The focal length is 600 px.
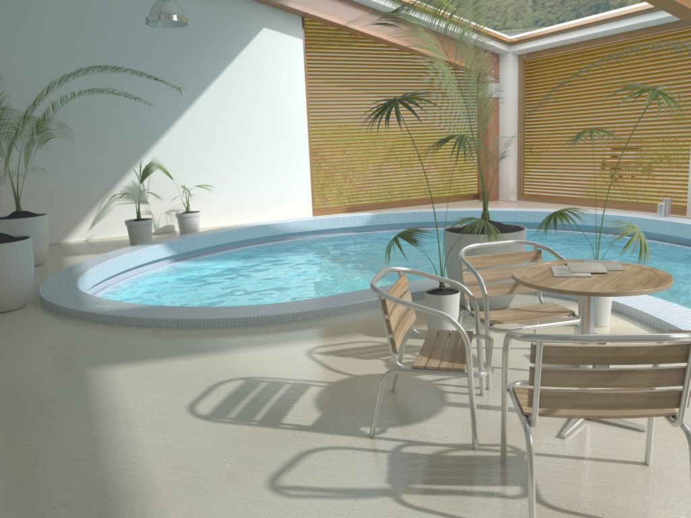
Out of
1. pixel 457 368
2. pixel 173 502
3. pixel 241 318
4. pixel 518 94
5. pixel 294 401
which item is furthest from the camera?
pixel 518 94

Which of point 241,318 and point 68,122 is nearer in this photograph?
point 241,318

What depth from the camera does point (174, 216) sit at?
10.3m

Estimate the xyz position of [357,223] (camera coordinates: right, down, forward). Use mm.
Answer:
(229, -649, 10955)

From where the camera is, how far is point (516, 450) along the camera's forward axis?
2665 mm

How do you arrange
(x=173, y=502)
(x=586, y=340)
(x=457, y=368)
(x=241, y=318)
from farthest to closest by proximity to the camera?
(x=241, y=318) > (x=457, y=368) > (x=173, y=502) > (x=586, y=340)

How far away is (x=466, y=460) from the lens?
260cm

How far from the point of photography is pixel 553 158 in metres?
12.1

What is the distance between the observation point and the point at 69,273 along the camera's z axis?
673 cm

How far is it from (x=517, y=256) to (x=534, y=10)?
15.4m

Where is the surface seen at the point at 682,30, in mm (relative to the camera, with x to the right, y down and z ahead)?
(5343, -3632, 9486)

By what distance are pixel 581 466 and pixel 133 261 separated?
677cm

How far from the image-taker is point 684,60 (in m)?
9.48

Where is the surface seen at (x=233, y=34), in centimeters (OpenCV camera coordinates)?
(-193, -388, 1032)

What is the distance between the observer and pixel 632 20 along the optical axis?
9.68 m

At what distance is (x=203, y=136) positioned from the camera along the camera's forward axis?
33.9ft

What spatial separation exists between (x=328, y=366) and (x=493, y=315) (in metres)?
1.07

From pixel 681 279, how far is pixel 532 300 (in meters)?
2.60

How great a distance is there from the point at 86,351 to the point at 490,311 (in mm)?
2835

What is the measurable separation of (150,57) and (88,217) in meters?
2.80

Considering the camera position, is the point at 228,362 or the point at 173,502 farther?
the point at 228,362

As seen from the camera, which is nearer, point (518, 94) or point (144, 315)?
point (144, 315)

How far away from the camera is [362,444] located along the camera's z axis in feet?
9.12
